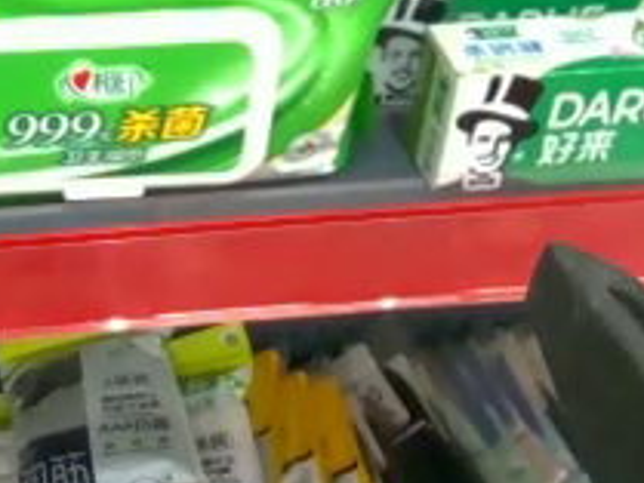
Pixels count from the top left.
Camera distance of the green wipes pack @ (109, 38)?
Around 322 mm.
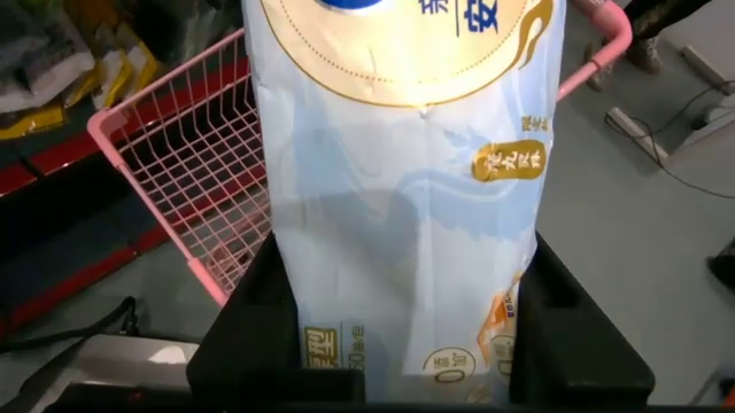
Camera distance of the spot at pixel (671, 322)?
Around 1372 mm.
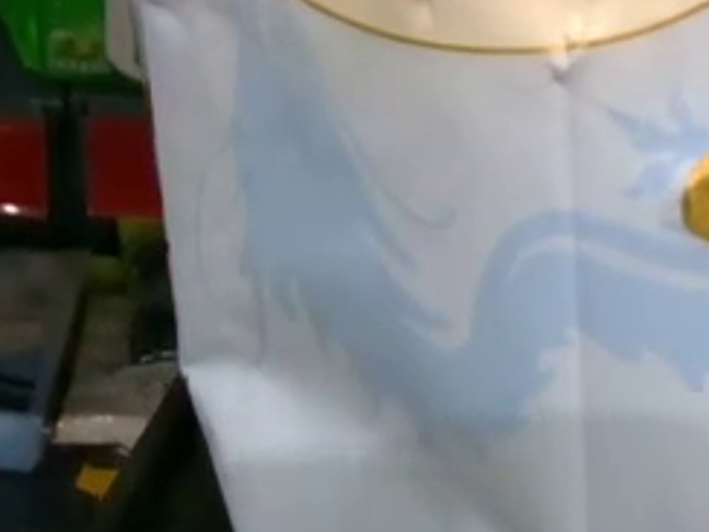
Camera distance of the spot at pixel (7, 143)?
Around 391 mm.
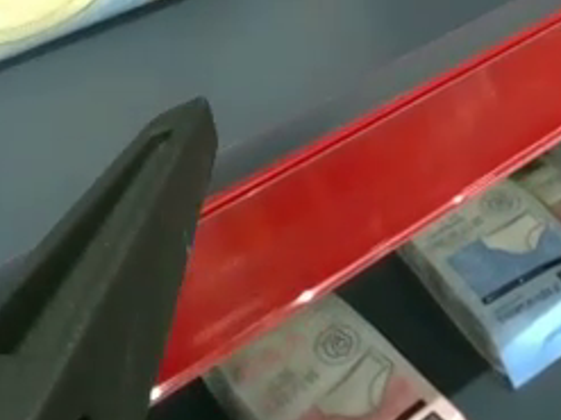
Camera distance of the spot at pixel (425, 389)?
Around 549 mm.
